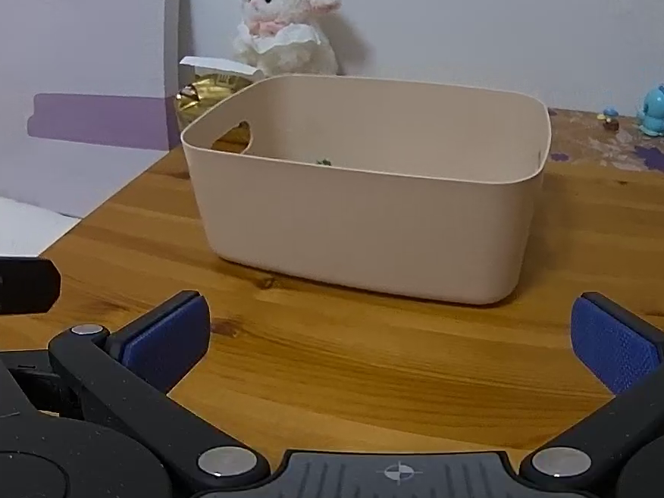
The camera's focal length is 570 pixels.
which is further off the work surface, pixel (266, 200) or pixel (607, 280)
pixel (266, 200)

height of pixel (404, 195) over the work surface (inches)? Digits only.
4.3

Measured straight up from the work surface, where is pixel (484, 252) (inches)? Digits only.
2.6

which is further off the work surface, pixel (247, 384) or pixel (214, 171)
pixel (214, 171)

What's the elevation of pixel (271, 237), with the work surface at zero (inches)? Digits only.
1.9

